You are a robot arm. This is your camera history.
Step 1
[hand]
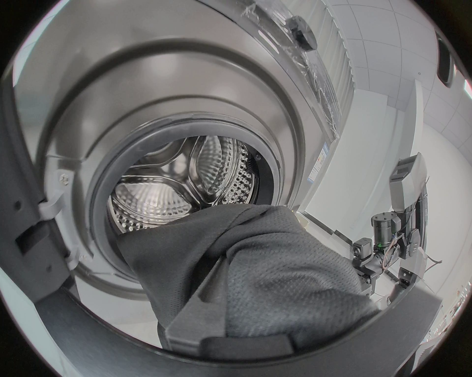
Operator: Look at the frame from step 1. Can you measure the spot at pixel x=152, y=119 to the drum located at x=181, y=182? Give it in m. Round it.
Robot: 0.37 metres
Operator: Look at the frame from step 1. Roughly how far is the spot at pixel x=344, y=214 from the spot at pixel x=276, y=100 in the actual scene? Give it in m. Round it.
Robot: 2.55 metres
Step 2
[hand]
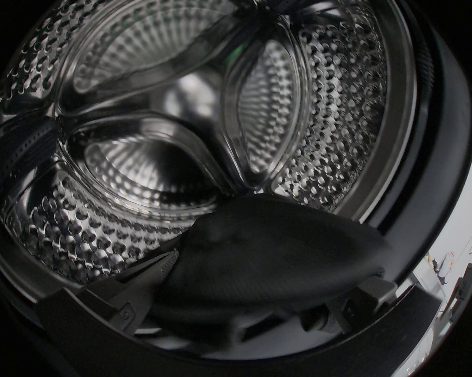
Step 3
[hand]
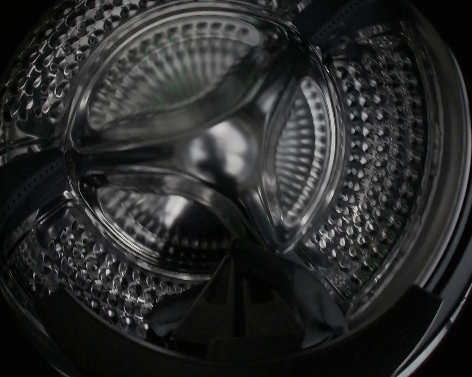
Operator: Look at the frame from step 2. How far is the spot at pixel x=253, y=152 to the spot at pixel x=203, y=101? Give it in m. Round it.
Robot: 0.14 metres
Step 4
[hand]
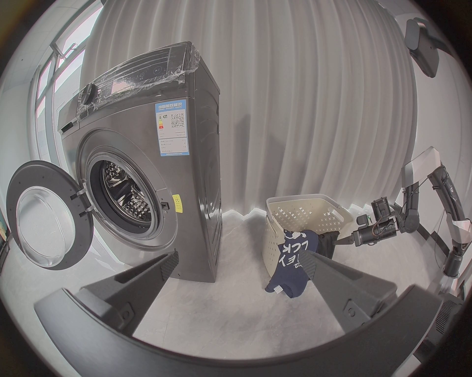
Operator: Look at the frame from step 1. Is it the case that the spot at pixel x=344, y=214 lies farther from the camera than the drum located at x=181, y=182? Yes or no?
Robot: yes
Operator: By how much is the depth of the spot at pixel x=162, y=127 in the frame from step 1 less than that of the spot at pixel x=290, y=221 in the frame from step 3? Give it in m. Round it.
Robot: 0.16 metres
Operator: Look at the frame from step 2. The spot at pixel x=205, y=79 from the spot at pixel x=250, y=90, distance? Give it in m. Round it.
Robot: 0.08 metres
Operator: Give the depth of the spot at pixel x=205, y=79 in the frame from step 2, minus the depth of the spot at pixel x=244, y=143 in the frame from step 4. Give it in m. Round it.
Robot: -0.62 metres
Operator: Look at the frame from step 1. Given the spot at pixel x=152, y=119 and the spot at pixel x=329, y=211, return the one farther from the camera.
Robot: the spot at pixel x=329, y=211
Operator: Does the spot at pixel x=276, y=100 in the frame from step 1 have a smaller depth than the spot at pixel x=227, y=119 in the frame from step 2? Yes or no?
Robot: yes
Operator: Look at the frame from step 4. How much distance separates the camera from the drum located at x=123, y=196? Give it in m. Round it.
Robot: 0.54 metres
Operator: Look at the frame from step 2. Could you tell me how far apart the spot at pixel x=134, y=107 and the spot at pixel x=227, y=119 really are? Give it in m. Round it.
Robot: 0.15 metres
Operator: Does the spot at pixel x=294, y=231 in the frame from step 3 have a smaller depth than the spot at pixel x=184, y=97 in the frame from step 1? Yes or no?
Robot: no
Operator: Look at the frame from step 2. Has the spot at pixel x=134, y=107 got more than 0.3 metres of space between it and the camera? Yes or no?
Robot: no
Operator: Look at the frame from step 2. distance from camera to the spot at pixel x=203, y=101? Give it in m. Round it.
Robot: 0.16 metres
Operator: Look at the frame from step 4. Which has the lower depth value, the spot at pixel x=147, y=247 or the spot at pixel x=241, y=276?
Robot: the spot at pixel x=147, y=247
